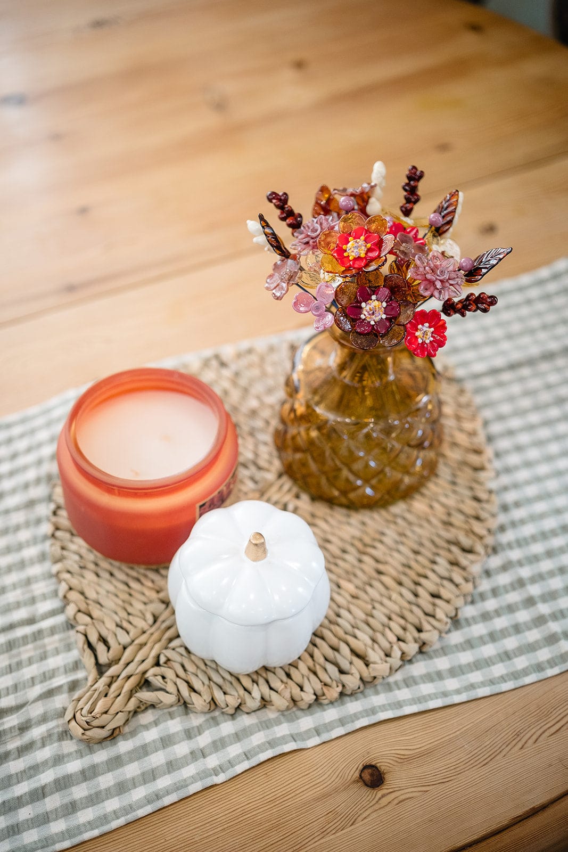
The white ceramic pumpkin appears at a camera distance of sixty-two centimetres.
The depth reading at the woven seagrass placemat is seventy-three centimetres.
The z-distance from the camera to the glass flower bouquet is sixty-two centimetres.
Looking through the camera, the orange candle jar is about sixty-nine centimetres away.
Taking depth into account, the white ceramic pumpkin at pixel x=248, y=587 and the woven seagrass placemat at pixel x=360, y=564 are twelve centimetres apart.
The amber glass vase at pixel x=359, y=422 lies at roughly seventy centimetres from the camera.
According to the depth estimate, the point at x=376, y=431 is seventy-one centimetres from the camera.
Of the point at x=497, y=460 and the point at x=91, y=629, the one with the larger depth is the point at x=497, y=460.
